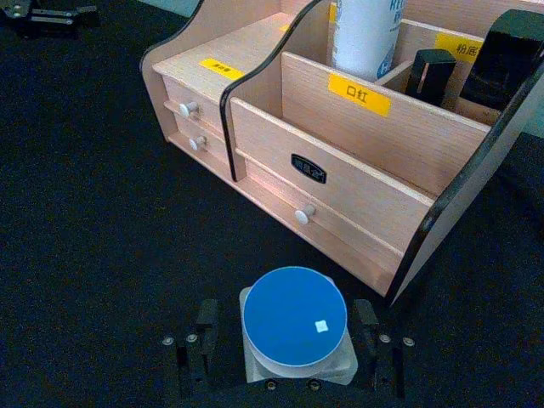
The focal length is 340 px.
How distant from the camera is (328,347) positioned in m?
0.150

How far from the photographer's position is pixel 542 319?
0.706 ft

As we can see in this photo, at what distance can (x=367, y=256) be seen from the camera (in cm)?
24.2

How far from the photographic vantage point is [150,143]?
36.3cm

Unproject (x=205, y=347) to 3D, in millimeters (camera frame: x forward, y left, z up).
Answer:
(133, 26, -57)

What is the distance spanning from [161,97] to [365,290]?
25.6 cm

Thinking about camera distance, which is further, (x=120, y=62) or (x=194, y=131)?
(x=120, y=62)

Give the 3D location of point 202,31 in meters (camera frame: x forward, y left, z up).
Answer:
(0.325, 0.066, 0.169)

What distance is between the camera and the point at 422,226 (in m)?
0.163

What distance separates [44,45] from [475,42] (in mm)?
634

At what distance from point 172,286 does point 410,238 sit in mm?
166

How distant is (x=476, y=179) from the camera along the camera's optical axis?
20.8 cm

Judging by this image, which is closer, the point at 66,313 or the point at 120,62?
the point at 66,313

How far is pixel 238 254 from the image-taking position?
261mm

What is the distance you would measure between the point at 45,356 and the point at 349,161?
0.756ft

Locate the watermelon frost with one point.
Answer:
[293, 320]

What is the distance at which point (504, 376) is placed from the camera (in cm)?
19.5
